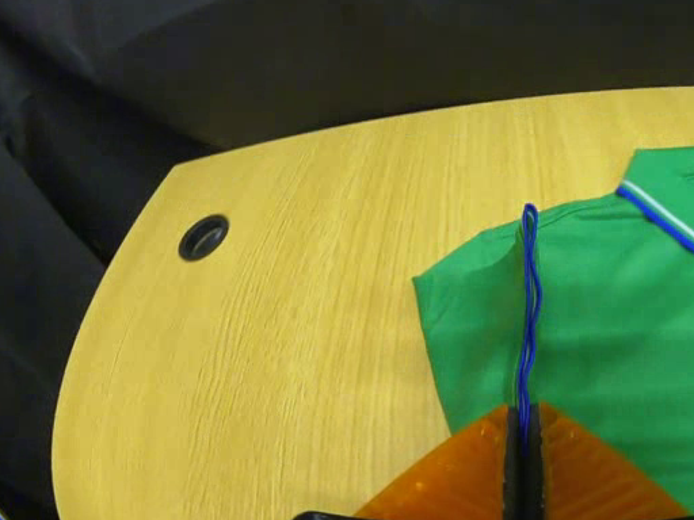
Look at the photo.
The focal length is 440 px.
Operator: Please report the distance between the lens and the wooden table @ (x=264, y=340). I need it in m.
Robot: 0.266 m
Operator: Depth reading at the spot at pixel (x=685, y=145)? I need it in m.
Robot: 0.232 m
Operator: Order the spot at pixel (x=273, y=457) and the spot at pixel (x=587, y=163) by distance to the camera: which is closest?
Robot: the spot at pixel (x=273, y=457)
